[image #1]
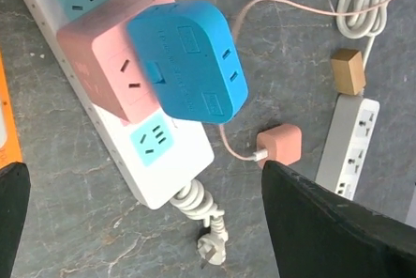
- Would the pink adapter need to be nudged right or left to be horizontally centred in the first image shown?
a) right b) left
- a)
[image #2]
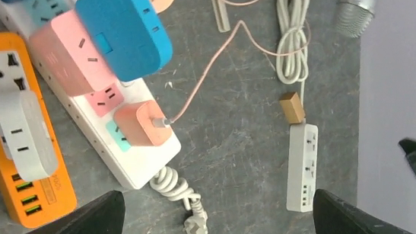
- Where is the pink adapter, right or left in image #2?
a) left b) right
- a)
